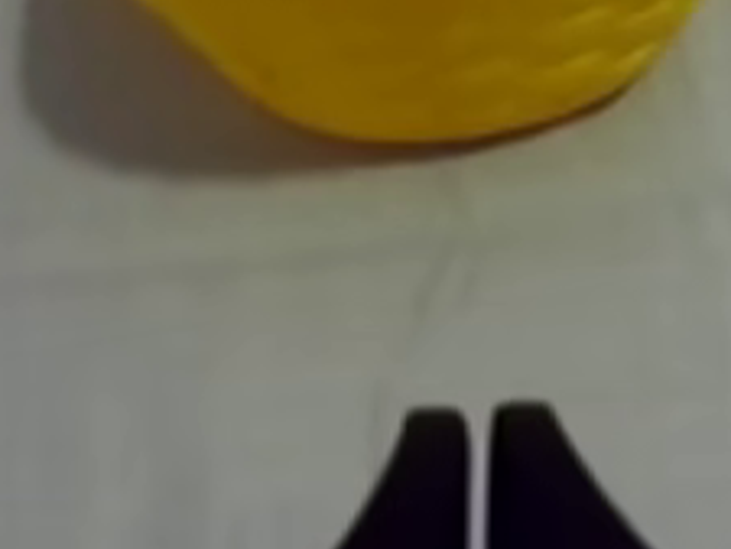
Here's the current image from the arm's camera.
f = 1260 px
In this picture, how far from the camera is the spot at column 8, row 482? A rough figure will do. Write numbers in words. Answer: Three hundred fifty-two millimetres
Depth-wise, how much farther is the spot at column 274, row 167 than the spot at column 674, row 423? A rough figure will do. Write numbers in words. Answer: Fifty-two millimetres
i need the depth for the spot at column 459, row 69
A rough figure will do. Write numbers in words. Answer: Three hundred twenty millimetres
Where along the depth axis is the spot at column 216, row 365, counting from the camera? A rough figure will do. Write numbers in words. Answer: Three hundred fifty-six millimetres
